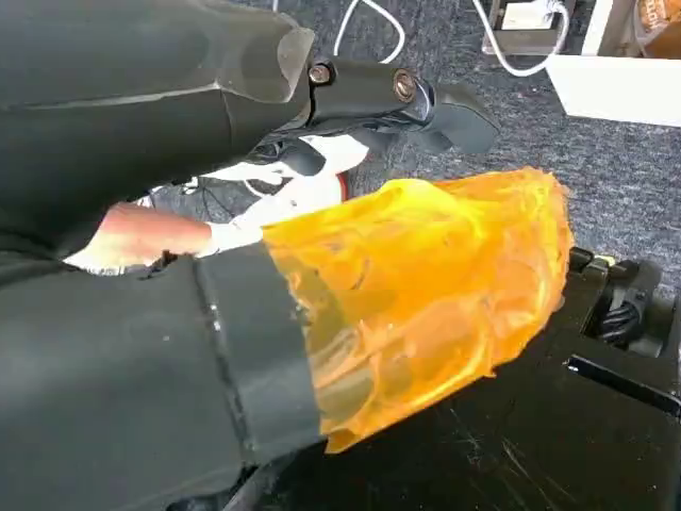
> depth of the point at (566,25) relative to the point at (631,463), how much more
Use a full sentence.
In this image, the point at (566,25) is behind the point at (631,463) by roughly 42.4 cm.
> The point at (638,180) vs the point at (594,386): is the first one nearer the camera?
no
> I wonder if the point at (535,73) is further away from the camera than the point at (605,98).
yes
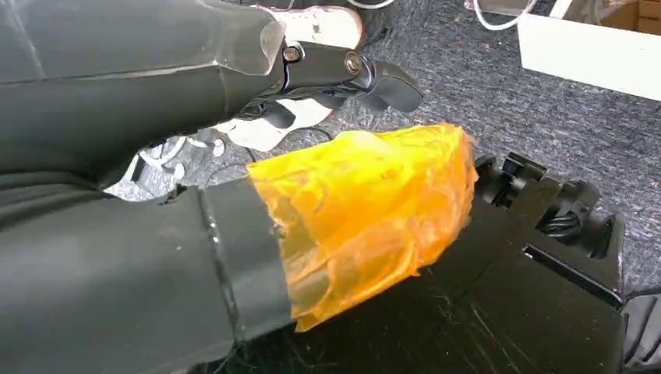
> depth of the point at (468,71) relative to the point at (549,299), how much more
Use a full sentence.
In this image, the point at (468,71) is behind the point at (549,299) by roughly 46.2 cm.
> The point at (403,56) vs the point at (486,328): is the first one nearer the camera?
no
> I wonder if the point at (423,70) is further away from the camera than the point at (547,20).
yes
